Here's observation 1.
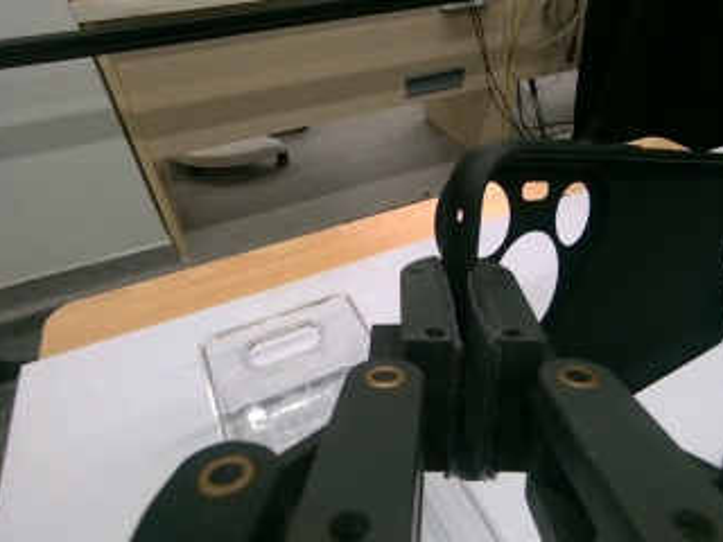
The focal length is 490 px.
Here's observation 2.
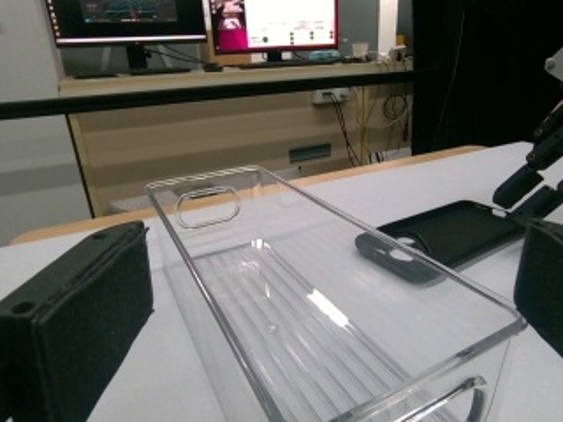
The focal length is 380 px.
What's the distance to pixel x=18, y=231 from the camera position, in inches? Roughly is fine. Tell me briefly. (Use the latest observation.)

50 inches or so.

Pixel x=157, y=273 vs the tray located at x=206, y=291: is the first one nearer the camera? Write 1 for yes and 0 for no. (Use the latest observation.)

0

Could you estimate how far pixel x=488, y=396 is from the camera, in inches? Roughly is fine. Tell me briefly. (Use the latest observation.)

Roughly 5 inches from the viewpoint.

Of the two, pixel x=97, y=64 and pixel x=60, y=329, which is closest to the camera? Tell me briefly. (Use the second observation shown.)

Pixel x=60, y=329.

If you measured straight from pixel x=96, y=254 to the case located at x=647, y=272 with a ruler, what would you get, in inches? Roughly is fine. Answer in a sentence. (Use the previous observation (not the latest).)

They're about 61 inches apart.

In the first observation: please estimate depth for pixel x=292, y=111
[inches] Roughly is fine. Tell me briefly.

57 inches or so.

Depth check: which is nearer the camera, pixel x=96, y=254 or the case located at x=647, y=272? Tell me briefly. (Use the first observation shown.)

the case located at x=647, y=272

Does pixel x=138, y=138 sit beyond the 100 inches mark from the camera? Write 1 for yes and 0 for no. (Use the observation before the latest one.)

0

